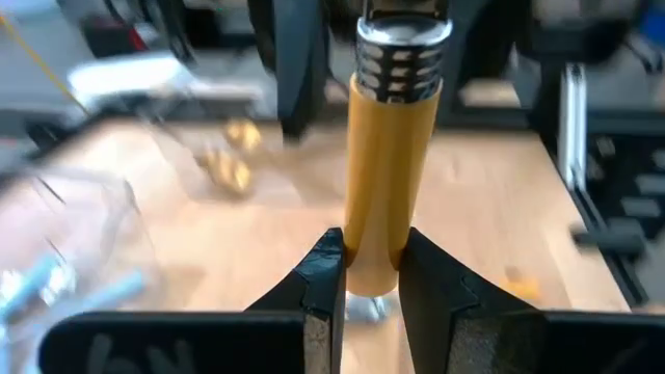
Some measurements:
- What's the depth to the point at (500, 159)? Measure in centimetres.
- ~46.3 centimetres
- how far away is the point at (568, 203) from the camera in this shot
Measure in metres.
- ~0.388 metres
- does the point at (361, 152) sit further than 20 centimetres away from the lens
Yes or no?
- no
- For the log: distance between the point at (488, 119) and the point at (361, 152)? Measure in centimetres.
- ~51.5 centimetres
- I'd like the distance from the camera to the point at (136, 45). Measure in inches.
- ~147.2 inches
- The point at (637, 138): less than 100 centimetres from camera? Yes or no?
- yes
